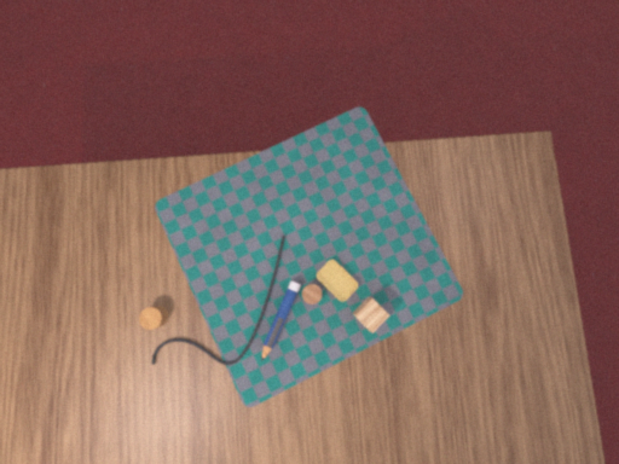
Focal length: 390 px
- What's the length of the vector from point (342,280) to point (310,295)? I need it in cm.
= 6.5
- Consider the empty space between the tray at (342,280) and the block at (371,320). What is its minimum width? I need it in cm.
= 2.5
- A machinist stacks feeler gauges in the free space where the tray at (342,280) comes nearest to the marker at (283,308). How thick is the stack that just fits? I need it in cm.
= 3.1
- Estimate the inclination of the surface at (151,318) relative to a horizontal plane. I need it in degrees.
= 0
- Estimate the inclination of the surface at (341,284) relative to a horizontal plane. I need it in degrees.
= 0
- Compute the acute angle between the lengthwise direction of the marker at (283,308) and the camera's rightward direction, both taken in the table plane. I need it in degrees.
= 66
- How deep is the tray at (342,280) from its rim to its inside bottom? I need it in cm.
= 0.8
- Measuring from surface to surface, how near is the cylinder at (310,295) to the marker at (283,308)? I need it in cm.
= 0.7
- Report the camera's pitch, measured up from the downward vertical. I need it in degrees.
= 8
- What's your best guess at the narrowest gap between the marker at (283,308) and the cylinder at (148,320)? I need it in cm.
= 17.1
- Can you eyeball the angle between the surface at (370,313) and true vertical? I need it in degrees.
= 89
